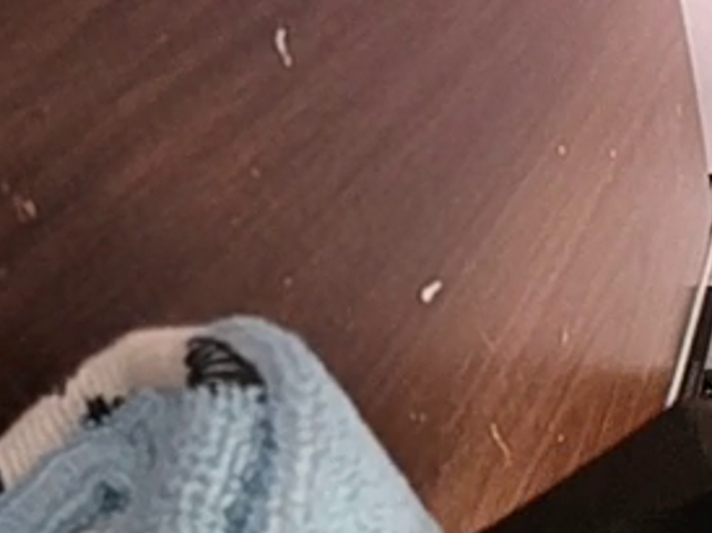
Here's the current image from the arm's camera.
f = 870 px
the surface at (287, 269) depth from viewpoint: 146 mm
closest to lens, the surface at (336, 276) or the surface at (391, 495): the surface at (391, 495)
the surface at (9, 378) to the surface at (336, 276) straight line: 73 mm
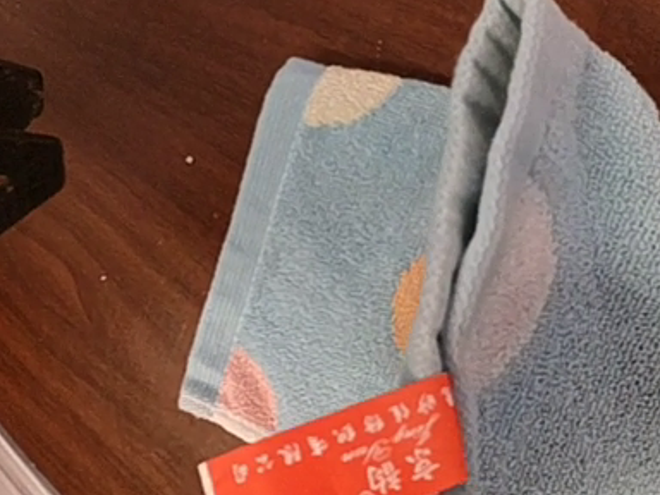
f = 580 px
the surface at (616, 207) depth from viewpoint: 109 mm
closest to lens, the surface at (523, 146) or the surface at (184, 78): the surface at (523, 146)
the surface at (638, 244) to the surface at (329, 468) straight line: 79 mm
